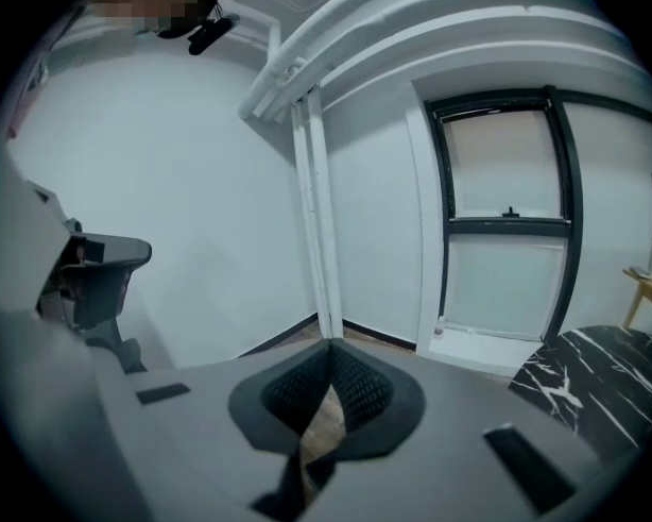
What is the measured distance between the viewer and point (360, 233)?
1118 millimetres

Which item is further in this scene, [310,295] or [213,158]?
[310,295]

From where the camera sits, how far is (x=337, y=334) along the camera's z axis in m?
1.239

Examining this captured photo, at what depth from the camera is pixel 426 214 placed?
0.782 m

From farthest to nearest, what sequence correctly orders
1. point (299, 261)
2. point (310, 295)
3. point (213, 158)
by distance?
point (310, 295) → point (299, 261) → point (213, 158)

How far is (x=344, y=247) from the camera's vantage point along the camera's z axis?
1246 millimetres

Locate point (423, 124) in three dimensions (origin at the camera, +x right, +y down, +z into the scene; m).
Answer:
(0.525, -0.744, 0.639)

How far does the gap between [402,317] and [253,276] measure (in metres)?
1.160

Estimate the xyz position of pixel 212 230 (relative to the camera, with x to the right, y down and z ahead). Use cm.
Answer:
(-77.6, -21.2, 96.9)

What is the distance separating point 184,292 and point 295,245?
0.965m

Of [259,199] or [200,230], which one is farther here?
[259,199]

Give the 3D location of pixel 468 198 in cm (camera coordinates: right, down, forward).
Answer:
(95.2, -42.3, 82.1)

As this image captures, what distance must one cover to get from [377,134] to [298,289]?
139.7 cm

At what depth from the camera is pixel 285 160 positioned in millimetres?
1314

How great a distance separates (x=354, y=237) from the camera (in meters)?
1.164

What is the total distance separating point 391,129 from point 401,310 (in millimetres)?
1179

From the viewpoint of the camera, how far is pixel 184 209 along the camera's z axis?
2.697 ft

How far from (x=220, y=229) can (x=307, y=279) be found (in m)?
0.900

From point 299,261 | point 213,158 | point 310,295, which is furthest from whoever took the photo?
point 310,295

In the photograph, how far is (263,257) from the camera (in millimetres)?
1256

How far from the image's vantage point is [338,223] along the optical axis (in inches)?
48.41

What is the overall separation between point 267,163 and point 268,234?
0.611 m

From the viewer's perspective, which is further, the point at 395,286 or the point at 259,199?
the point at 259,199
